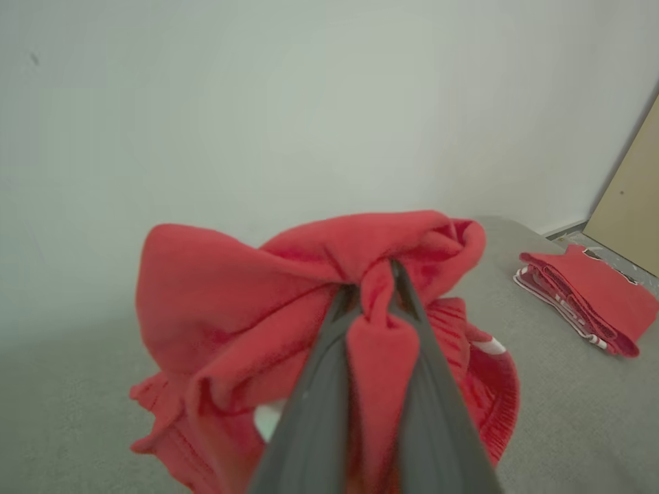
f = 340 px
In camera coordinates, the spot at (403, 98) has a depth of 22.8 inches.
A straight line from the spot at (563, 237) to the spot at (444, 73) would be 35.8 inches long.
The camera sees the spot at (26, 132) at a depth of 15.1 inches.
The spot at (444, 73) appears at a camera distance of 23.1 inches.
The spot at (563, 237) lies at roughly 44.8 inches from the camera.
